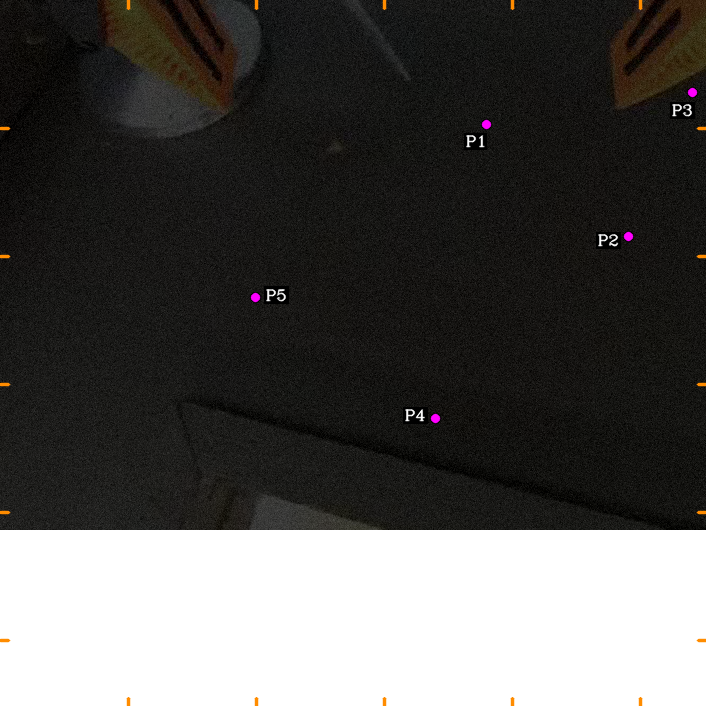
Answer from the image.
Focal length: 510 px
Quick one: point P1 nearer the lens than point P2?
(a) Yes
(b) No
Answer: b
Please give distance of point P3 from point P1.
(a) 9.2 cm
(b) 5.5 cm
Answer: a
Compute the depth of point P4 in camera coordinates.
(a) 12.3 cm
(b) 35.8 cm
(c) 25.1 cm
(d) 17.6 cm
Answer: d
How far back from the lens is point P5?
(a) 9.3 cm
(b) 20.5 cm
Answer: b
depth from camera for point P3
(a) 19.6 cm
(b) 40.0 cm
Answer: a
